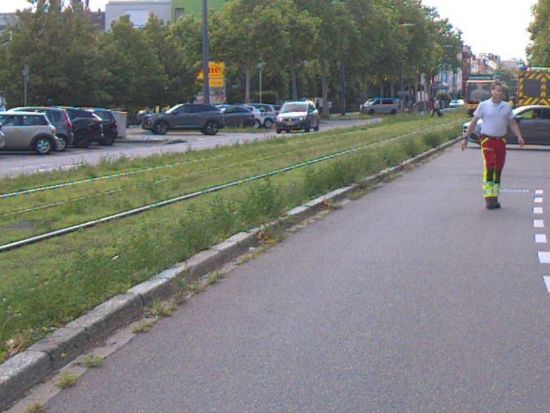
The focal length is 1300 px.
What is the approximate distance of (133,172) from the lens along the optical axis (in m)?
27.5

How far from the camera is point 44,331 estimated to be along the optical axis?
320 inches

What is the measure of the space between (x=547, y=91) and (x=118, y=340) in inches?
1845

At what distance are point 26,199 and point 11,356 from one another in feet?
45.8

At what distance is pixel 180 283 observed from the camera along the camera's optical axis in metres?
9.79

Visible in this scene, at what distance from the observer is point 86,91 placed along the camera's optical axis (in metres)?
70.5

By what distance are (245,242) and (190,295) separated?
3.17 metres

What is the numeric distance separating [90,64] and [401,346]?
211ft

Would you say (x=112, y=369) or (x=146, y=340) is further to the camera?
(x=146, y=340)

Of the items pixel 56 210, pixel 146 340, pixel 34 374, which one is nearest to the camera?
pixel 34 374

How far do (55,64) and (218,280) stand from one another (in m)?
60.6

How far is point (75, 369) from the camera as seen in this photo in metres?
7.48

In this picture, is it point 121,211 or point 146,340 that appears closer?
point 146,340

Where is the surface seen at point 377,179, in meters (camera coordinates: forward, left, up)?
(22.07, -1.74, 0.43)

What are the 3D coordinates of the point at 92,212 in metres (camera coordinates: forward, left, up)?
(17.98, 2.45, -0.07)

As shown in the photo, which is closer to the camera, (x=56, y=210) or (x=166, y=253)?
(x=166, y=253)

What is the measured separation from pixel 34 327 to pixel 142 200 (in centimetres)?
1177

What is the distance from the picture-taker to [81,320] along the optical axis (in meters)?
8.33

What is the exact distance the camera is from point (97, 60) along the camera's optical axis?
70622 millimetres

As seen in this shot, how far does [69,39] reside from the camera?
71.1 metres

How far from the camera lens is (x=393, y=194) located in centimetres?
2079

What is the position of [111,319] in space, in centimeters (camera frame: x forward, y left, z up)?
(846, 103, -67)

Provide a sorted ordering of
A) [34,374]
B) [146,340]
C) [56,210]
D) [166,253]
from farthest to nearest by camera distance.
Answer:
1. [56,210]
2. [166,253]
3. [146,340]
4. [34,374]
